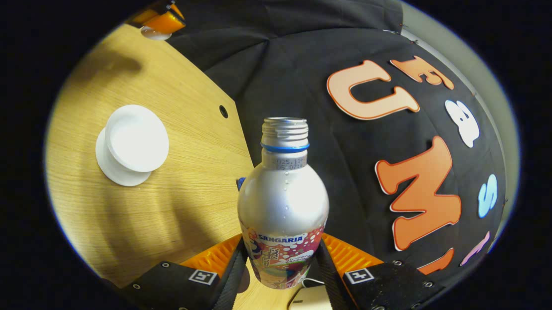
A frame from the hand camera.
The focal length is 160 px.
* **farther from viewpoint the spot at column 189, row 58 vs the spot at column 217, row 165:** The spot at column 189, row 58.
* **depth difference (the spot at column 376, row 118 farther than the spot at column 388, row 231):** 3 in.
* **the spot at column 295, row 70 depth value:** 20 in.
* **the spot at column 227, row 169 z distance from camera:** 15 in.
* **the spot at column 292, row 133 depth estimate:** 3 in.
